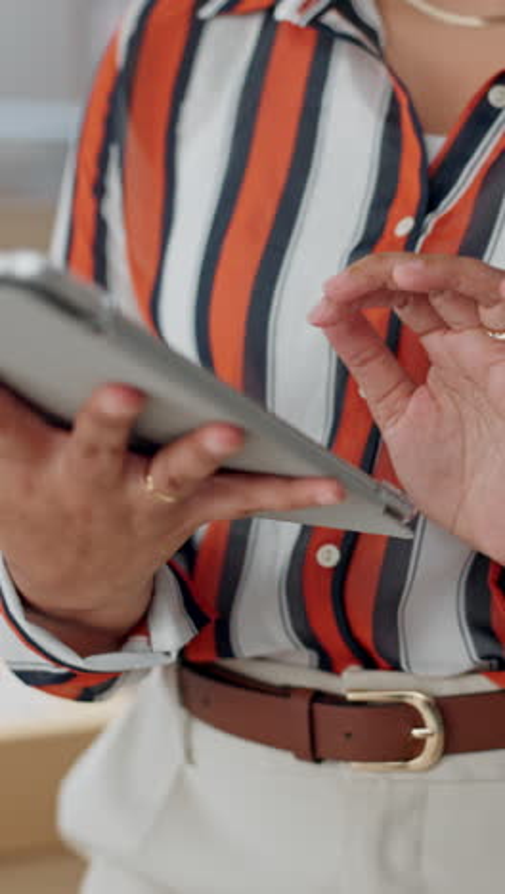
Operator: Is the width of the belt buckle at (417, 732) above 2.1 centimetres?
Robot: Yes
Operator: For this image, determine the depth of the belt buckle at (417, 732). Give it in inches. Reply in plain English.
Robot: The distance between the lens and the belt buckle at (417, 732) is 41.4 inches.
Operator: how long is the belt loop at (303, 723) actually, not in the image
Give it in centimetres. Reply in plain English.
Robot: Measured along its longest side, the belt loop at (303, 723) is about 3.8 centimetres.
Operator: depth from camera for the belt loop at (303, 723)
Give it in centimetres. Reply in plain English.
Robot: From the viewpoint of this photo, the belt loop at (303, 723) is 107.2 centimetres away.
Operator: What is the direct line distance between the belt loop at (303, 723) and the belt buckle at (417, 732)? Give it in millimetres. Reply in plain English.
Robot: Going straight from the belt loop at (303, 723) to the belt buckle at (417, 732) covers 61 millimetres.
